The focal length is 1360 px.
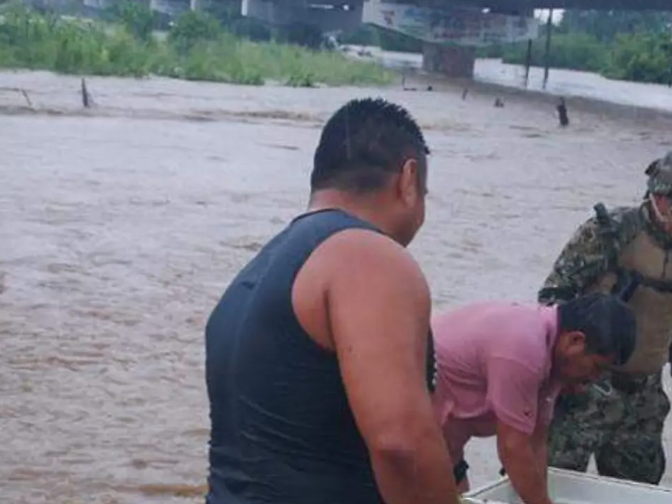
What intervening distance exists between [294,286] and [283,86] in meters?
39.3

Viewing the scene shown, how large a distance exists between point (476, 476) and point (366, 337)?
4.62m

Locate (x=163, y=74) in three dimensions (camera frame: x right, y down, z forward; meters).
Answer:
(-5.26, -5.42, 42.33)

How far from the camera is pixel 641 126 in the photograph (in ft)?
103

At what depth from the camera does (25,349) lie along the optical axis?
8875 mm

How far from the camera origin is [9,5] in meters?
54.8

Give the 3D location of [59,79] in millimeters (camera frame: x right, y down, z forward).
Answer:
(-7049, -4399, 35561)

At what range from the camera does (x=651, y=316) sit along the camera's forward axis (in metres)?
4.75

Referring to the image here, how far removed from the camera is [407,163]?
2589 mm

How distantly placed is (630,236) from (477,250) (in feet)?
28.7

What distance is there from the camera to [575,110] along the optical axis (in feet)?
121

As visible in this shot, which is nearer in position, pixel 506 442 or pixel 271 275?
pixel 271 275

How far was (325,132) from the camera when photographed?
2.65m

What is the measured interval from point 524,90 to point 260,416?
4585 centimetres

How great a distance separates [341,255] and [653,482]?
306 centimetres

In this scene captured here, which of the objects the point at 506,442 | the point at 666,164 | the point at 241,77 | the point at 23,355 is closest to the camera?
the point at 506,442

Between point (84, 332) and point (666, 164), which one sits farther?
point (84, 332)

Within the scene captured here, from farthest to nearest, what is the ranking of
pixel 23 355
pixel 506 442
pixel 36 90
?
pixel 36 90
pixel 23 355
pixel 506 442

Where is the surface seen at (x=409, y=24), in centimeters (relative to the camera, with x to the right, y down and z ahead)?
(293, -910, 5438)

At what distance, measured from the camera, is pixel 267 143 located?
23.5 m

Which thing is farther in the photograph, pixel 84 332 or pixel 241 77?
pixel 241 77

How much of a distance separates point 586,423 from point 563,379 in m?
1.02

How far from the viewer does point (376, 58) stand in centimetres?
7053
